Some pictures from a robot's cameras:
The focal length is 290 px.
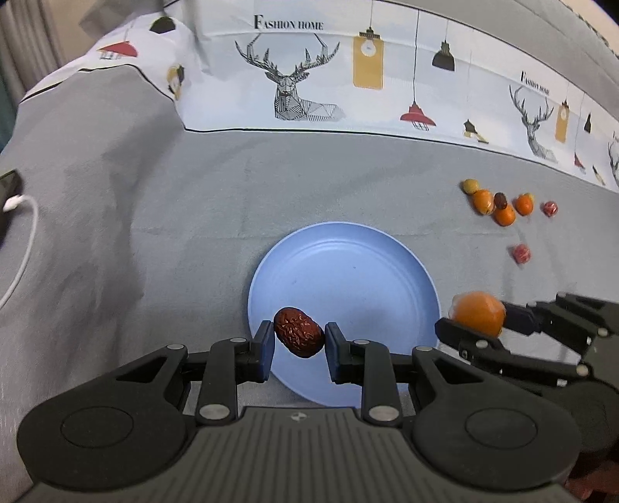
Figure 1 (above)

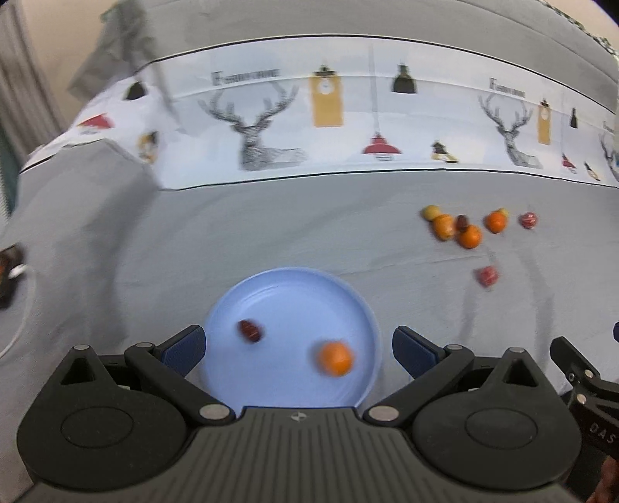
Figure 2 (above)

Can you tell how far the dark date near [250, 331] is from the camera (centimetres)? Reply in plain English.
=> Looking through the camera, the dark date near [250, 331] is about 31.9 cm away.
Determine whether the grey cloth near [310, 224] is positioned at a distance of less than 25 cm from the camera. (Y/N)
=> N
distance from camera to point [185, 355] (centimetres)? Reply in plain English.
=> From where the picture was taken, point [185, 355] is about 11.0 cm away.
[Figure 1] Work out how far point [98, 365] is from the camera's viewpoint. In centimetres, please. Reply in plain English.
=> By my estimate, point [98, 365] is 19.6 cm from the camera.
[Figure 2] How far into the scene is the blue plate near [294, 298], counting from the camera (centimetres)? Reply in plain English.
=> The estimated depth of the blue plate near [294, 298] from the camera is 35.7 cm.
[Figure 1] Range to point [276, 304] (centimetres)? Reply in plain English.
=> From the lens, point [276, 304] is about 28.7 cm away.
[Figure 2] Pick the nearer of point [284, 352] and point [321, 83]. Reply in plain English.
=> For point [284, 352] versus point [321, 83], closer to the camera is point [284, 352].
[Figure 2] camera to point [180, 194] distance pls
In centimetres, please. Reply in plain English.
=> Point [180, 194] is at a depth of 47.0 cm.
